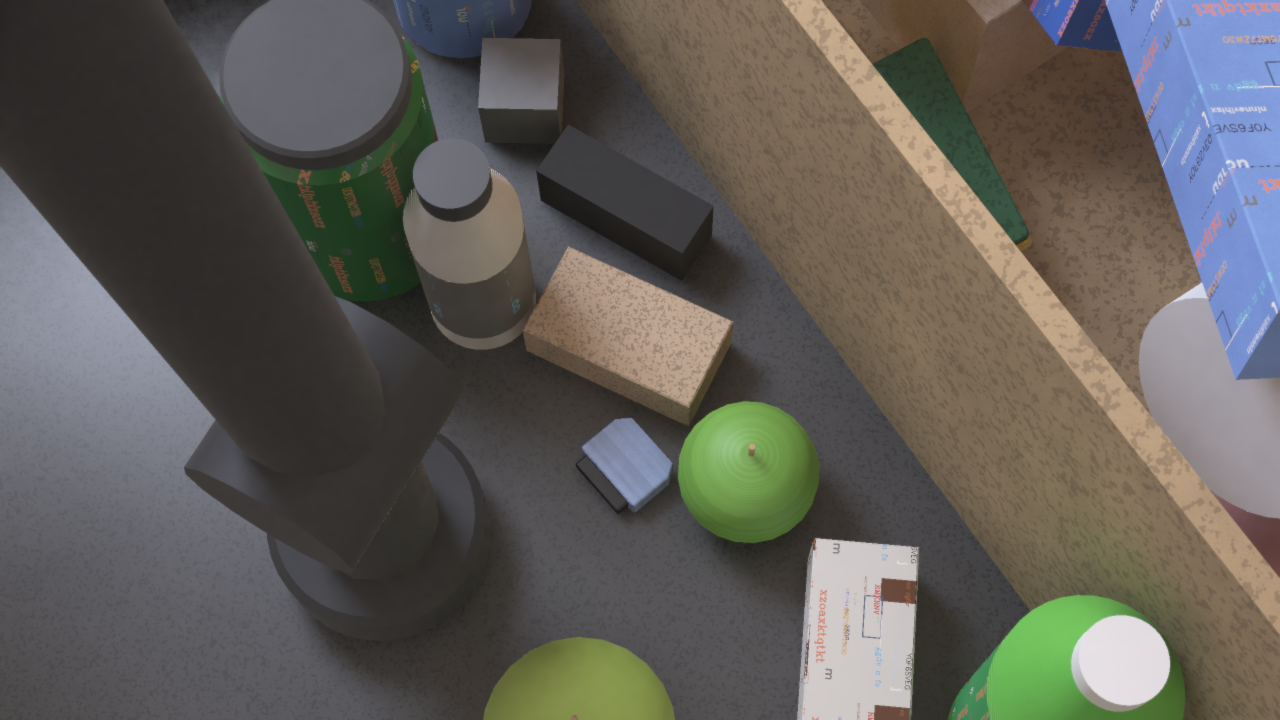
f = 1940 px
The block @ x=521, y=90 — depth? 87.9 centimetres
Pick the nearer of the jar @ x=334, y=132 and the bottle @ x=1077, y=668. the bottle
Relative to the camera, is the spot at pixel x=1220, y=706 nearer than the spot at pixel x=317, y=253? yes
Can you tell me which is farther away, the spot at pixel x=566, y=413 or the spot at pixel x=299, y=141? the spot at pixel x=566, y=413
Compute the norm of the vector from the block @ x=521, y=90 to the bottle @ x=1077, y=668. 38.1 centimetres
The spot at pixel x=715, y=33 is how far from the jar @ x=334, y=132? 15.6 centimetres
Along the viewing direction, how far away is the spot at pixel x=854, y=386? 86.9 centimetres
